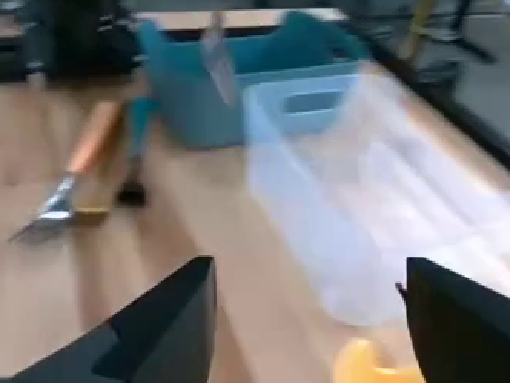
The orange handle at column 108, row 109: still ahead of the fingertips after they advance 0.87 metres in the direction they face?

no

Horizontal alignment with the orange handle at column 108, row 109 requires moving which way, left or right? Tell me briefly.

Left, I think.

